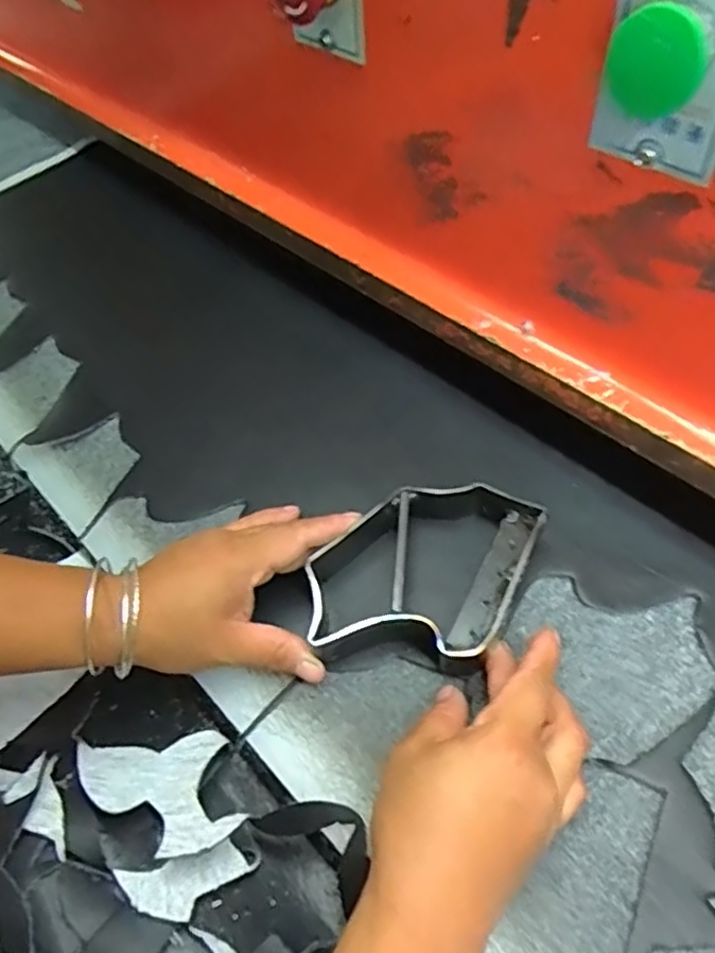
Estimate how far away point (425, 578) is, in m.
0.370
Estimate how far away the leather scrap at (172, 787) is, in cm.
36.2
